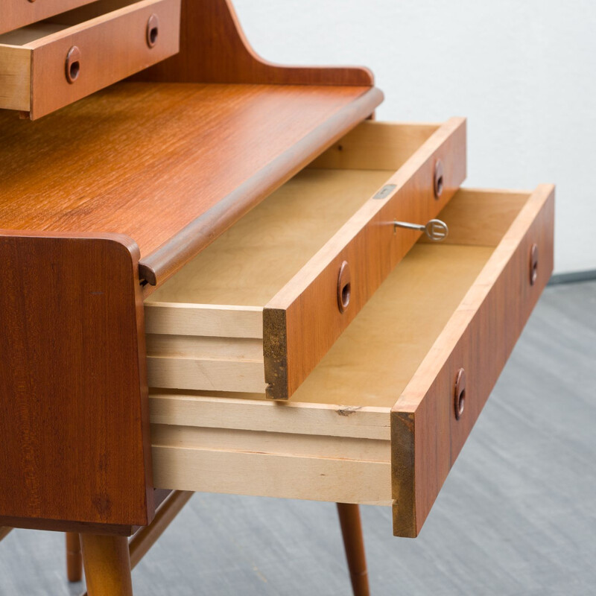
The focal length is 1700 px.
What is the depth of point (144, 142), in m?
1.624
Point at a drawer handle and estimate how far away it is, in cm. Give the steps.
Location: (460, 393)
Edge pixels: (458, 419), (461, 368)
Size in the image = √((461 − 458)² + (419 − 368)²) = 51 px
Actual size ≈ 4.3 cm
Depth = focal length × actual size / size in the image = 1700 × 4.3 / 51 = 143.3 cm
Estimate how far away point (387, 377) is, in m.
1.486
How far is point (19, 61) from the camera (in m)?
1.405
